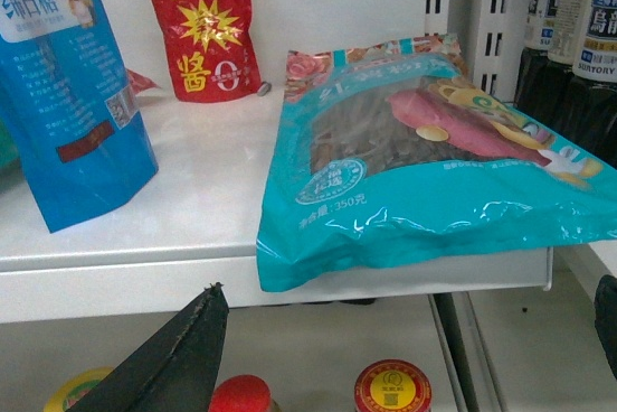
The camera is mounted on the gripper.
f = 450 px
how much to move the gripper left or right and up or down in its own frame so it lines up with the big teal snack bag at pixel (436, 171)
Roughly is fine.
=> 0.03 m to the right, 0.04 m down
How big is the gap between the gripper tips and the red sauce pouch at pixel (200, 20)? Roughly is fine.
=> About 0.45 m
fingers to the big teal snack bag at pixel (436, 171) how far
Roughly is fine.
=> About 0.15 m
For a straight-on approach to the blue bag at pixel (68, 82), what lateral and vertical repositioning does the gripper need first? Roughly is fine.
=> 0.18 m to the left, 0.00 m up
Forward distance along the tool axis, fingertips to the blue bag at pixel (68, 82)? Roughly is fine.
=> About 0.18 m
